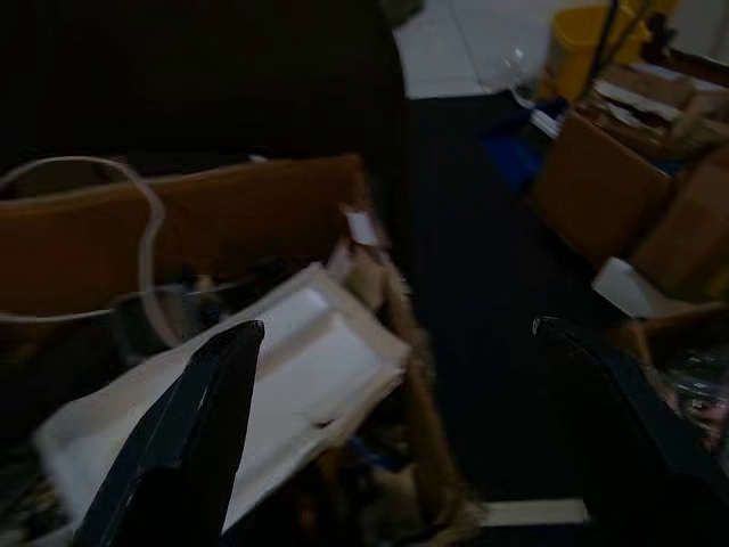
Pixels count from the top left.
Q1. What depth does the camera see the spot at (100, 447) at, in mm? A rough figure will do.
A1. Roughly 281 millimetres.

Q2. What's the depth of the spot at (627, 226) in this frame, in mm? A rough figure will do.
A2. Roughly 886 millimetres.

Q3. How much more depth does the spot at (620, 54) have than the spot at (193, 260), in mm? A rough figure will do.
A3. Roughly 652 millimetres.

Q4. How far off is the spot at (586, 253) from whoever took this picture, in mm? A rough figure will do.
A4. Roughly 990 millimetres.

Q5. I want the one farther from the camera, the spot at (704, 400) or the spot at (612, 98).
A5. The spot at (612, 98).

Q6. Please estimate how far the spot at (586, 253) lies from the spot at (100, 447). Answer in mm. A rough figure will do.
A6. Roughly 958 millimetres.

Q7. Give me the direct distance from the spot at (627, 226) to the spot at (193, 260). Answer in mm. A rough figure will do.
A7. Roughly 794 millimetres.

